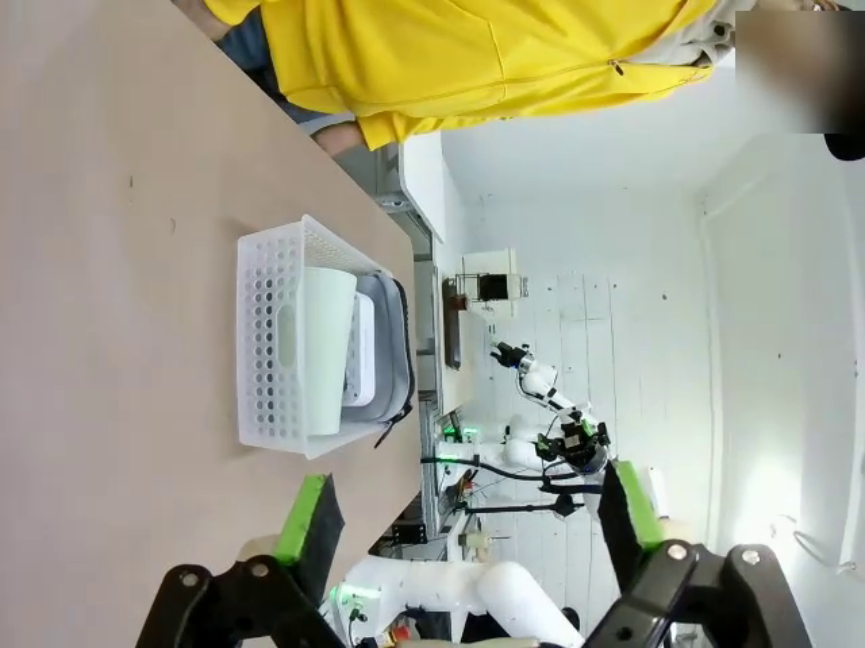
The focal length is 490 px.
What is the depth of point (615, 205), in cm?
351.4
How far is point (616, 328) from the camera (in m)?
3.54
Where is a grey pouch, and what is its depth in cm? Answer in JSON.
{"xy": [388, 405], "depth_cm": 60.2}
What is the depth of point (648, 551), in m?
0.10
